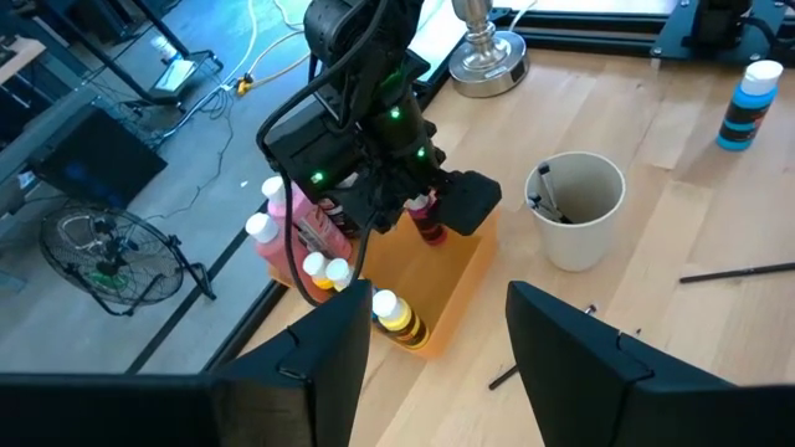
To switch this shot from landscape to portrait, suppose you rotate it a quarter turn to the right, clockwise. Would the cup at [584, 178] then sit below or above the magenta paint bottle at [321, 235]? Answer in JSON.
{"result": "below"}

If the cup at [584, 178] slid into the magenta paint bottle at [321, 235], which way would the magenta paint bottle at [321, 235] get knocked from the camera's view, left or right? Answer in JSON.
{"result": "left"}

